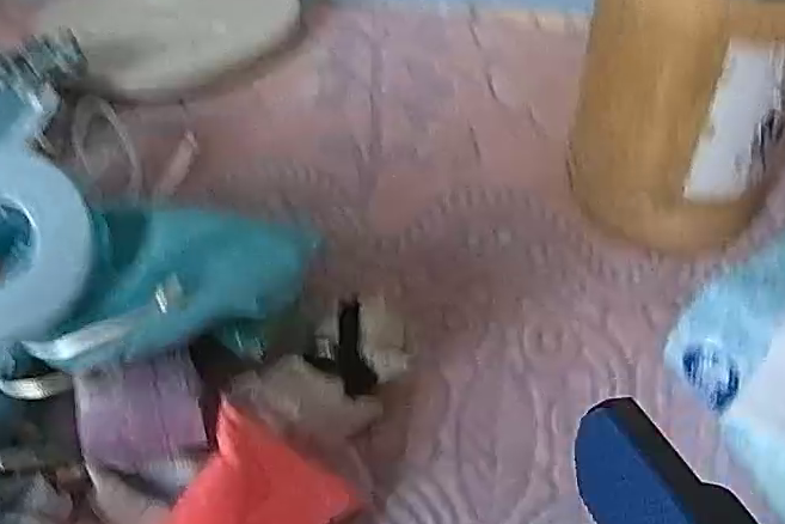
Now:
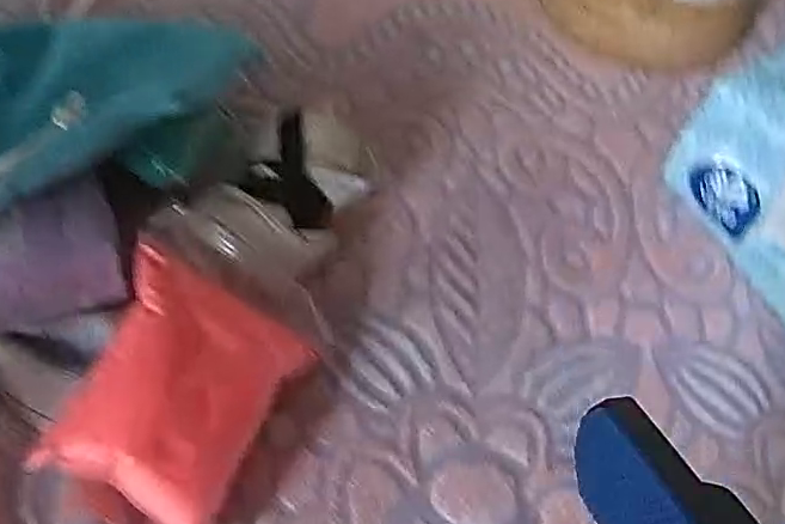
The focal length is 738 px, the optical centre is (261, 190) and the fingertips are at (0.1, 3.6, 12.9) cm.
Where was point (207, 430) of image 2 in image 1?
out of view
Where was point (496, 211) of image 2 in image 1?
[517, 384]
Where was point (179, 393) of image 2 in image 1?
out of view
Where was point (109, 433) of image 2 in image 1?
out of view
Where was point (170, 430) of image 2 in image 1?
out of view
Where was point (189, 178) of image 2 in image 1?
[263, 352]
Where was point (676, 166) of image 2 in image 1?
[673, 348]
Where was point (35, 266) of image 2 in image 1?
[132, 415]
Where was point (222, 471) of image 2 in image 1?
out of view
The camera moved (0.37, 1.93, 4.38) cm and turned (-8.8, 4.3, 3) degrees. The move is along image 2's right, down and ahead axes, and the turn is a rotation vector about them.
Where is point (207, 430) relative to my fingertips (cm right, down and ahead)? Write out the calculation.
Same point in image 1: out of view, so can't triangulate
Depth by eye ≈ 15.8 cm
Right of the camera ≈ -1.2 cm
Down from the camera ≈ 5.3 cm
From the fingertips = (right, down, depth) - fingertips = (-1.2, 5.3, 15.8) - (0.1, 3.6, 12.9) = (-1.3, 1.7, 2.9) cm
Is that point where the fingertips would close? no
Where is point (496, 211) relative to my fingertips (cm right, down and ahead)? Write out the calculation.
Same point in image 1: (517, 384)
Lens distortion: too large to triangulate
Depth by eye ≈ 21.0 cm
Right of the camera ≈ 6.9 cm
Down from the camera ≈ 0.6 cm
From the fingertips = (right, down, depth) - fingertips = (6.9, 0.6, 21.0) - (0.1, 3.6, 12.9) = (6.8, -3.0, 8.1) cm
Is that point where the fingertips would close? no
